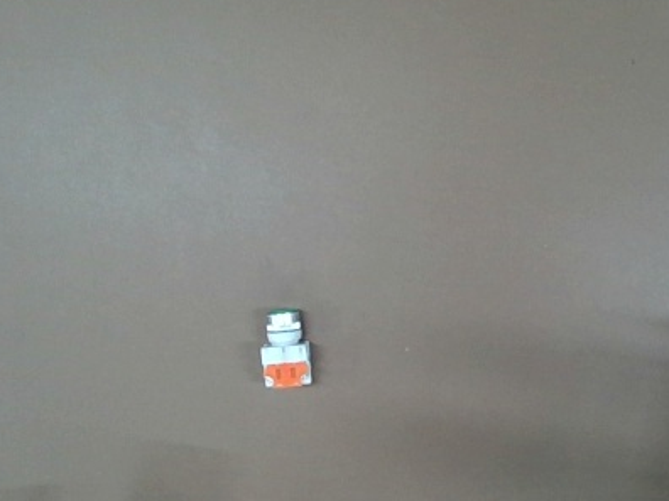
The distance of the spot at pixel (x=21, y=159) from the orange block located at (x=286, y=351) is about 11 inches.
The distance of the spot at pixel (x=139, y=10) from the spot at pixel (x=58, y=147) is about 5 inches.
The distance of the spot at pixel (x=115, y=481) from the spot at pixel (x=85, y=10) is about 15 inches.
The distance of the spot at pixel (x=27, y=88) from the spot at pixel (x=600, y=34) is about 19 inches.
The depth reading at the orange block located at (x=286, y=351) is 21 inches.
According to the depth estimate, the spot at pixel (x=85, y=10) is 22 inches from the camera.
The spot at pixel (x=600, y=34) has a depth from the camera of 22 inches.
